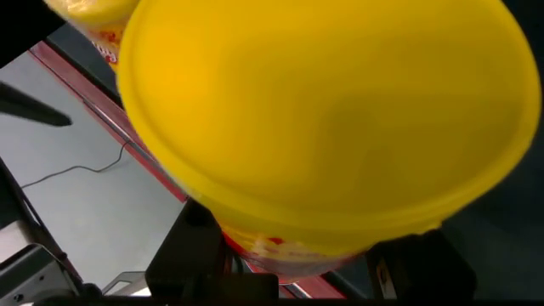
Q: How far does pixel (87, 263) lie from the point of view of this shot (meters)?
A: 1.22 m or so.
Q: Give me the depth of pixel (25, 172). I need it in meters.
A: Its depth is about 1.43 m.
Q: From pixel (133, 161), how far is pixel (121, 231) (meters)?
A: approx 0.33 m
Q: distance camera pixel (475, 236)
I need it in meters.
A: Close to 0.26 m.
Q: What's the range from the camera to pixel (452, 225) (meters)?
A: Looks like 0.26 m.
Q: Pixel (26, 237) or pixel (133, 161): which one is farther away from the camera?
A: My answer is pixel (133, 161).
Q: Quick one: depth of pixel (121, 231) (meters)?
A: The depth is 1.26 m.
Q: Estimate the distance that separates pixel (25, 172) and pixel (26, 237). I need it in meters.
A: My estimate is 1.37 m.
